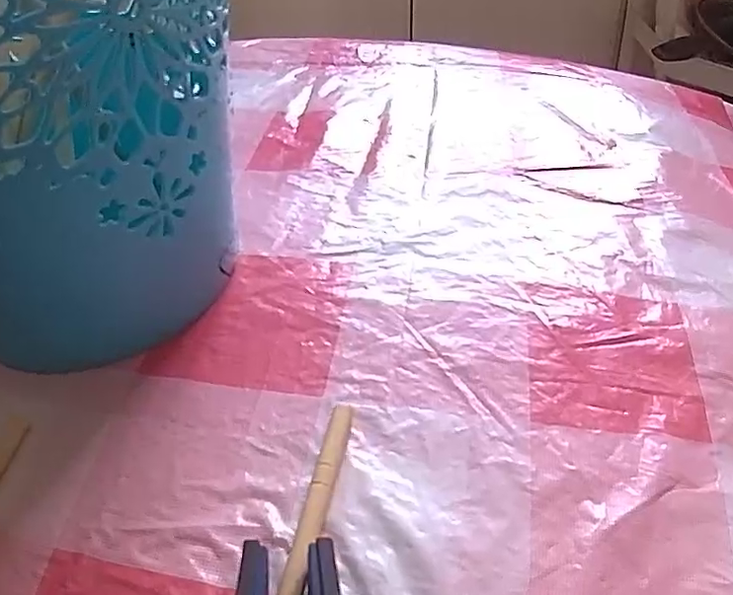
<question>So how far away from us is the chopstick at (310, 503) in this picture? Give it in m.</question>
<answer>0.136</answer>
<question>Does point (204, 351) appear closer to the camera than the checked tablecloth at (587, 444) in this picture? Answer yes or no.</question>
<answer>No</answer>
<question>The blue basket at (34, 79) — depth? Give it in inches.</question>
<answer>4.2</answer>
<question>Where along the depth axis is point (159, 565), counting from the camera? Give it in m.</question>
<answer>0.122</answer>
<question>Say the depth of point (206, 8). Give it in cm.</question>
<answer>13.6</answer>
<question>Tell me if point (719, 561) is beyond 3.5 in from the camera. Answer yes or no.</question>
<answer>Yes</answer>
